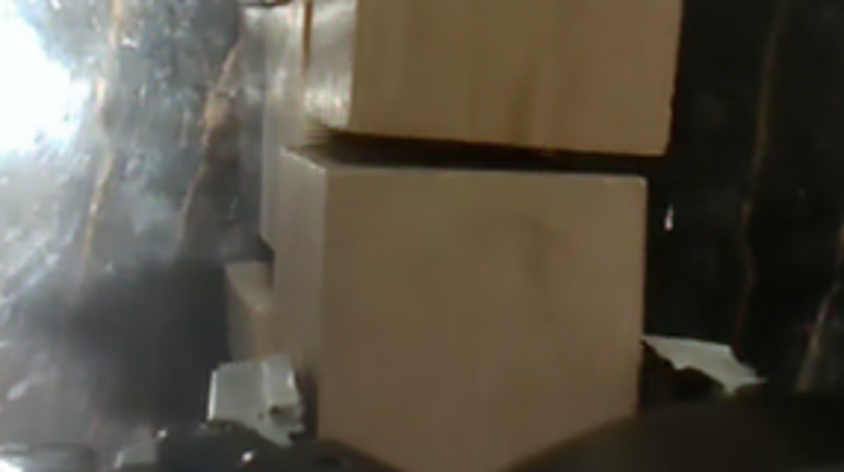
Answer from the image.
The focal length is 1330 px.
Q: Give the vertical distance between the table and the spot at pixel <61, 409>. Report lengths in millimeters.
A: 0 mm
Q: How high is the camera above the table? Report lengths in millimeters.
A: 285 mm
